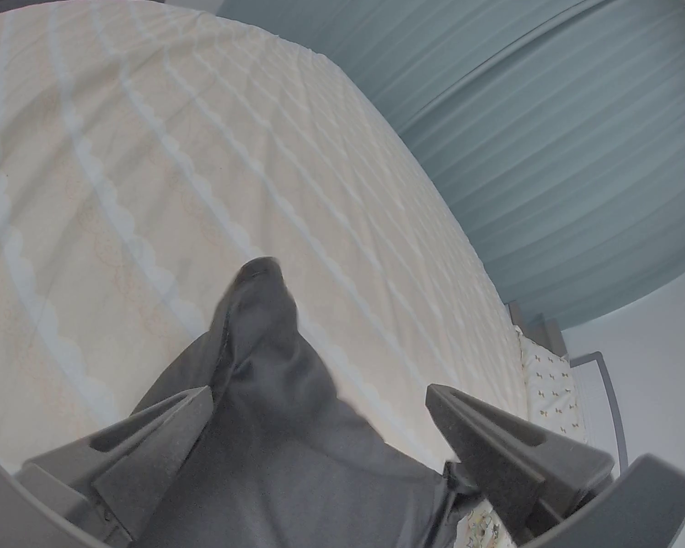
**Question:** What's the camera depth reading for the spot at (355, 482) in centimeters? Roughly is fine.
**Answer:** Approx. 16 centimetres

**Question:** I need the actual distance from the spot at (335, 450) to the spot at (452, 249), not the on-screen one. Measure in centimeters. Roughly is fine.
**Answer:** Approx. 66 centimetres

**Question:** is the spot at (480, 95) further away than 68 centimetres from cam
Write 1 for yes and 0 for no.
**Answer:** 1

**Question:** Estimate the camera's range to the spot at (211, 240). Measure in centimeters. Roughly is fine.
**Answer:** Approx. 17 centimetres

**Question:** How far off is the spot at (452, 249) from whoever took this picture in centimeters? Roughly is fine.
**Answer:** Approx. 70 centimetres

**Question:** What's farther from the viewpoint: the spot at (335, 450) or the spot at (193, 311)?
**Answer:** The spot at (335, 450)

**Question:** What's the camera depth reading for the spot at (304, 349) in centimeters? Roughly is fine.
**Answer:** Approx. 19 centimetres

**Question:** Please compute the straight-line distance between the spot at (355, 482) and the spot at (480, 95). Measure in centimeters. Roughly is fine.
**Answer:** Approx. 146 centimetres

